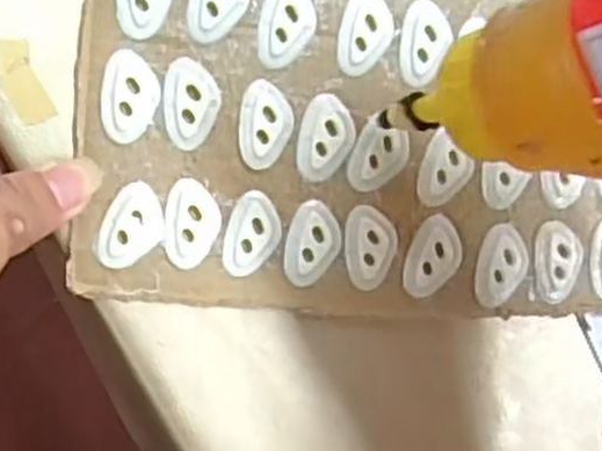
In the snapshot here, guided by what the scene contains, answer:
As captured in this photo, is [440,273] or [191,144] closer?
[191,144]

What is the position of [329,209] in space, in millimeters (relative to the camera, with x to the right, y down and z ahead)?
(9, -5, 283)

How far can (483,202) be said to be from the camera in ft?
0.985

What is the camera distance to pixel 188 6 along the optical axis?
264 mm

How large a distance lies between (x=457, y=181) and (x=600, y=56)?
10.3 cm

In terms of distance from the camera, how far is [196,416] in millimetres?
277

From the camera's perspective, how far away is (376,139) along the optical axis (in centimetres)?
28.4

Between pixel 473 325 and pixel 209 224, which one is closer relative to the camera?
pixel 209 224

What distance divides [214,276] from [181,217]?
0.071 feet

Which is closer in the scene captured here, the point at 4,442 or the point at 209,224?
the point at 209,224

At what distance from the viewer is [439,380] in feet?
0.999

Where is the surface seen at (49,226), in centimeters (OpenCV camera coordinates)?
(-7.1, 0.0, 24.4)

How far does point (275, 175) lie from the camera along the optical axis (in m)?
0.277

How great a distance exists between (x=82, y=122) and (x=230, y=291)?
0.227ft

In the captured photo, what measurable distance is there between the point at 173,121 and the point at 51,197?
0.145ft

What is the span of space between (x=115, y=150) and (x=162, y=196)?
0.020 m

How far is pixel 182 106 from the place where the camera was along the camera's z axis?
0.865 feet

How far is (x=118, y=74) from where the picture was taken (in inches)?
10.12

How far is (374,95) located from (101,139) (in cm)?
8.7

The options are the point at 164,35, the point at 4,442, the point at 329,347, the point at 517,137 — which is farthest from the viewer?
the point at 4,442

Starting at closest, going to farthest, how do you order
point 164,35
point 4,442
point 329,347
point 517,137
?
1. point 517,137
2. point 164,35
3. point 329,347
4. point 4,442

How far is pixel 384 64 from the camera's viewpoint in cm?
28.7

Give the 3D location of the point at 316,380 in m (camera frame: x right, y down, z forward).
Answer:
(0.005, 0.050, 0.288)
